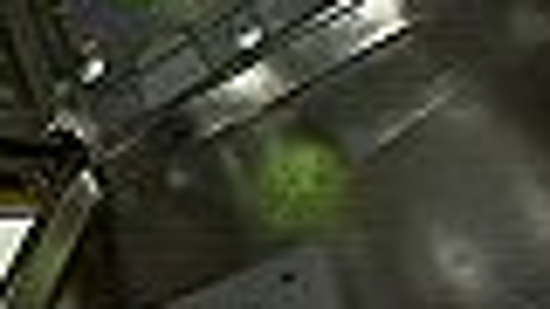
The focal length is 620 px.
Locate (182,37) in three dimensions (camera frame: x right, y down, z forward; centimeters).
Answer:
(-11.0, -13.8, 72.4)

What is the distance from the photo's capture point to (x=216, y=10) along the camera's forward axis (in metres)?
0.71

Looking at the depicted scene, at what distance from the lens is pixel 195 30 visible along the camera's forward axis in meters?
0.72

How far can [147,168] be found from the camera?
68.2cm

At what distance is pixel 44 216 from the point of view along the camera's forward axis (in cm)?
64.5

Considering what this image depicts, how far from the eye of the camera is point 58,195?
0.68 meters

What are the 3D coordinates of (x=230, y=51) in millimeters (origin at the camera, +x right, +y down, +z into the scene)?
(-52, -117, 705)

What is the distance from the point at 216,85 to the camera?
2.236 ft

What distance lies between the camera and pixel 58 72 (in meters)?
0.74

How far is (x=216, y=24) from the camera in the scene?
714mm

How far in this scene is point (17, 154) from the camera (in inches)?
26.84

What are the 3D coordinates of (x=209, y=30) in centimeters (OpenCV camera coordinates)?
(-7.6, -14.3, 71.5)

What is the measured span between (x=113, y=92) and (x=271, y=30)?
0.674ft

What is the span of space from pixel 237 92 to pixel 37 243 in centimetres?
26.4
